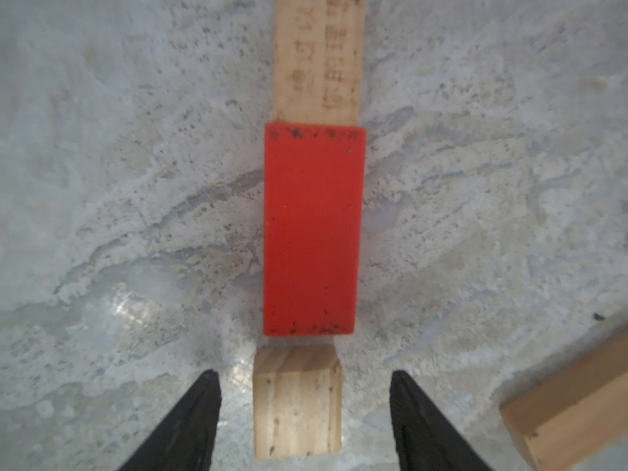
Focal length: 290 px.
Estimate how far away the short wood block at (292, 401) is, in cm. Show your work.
True size ≈ 2.9 cm
Edges: (253, 402), (341, 401)
Size in the image = √((341 − 253)² + (402 − 401)²) = 88 px
Depth = focal length × true size ÷ size in the image = 290 × 2.9 ÷ 88 = 9.6 cm
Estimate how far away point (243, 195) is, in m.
0.095
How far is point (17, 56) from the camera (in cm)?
8.3
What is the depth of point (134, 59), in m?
0.086
